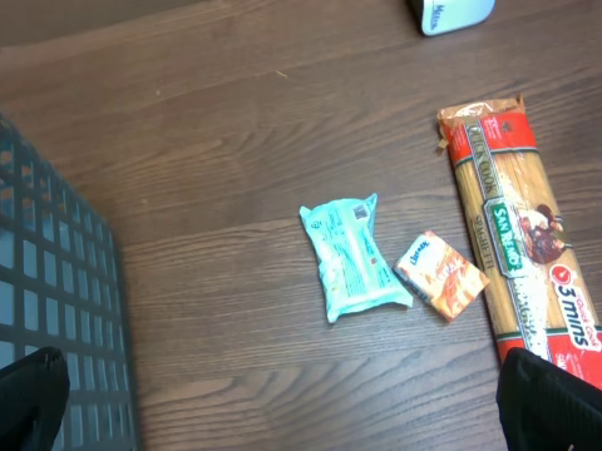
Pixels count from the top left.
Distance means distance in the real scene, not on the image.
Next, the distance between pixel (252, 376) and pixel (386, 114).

approximately 33.6 cm

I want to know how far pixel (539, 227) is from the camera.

approximately 39.4 cm

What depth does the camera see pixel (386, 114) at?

approximately 49.8 cm

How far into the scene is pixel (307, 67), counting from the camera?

approximately 53.8 cm

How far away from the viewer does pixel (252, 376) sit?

approximately 40.3 cm

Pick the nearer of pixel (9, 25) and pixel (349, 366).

pixel (349, 366)

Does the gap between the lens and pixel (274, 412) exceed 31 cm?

yes

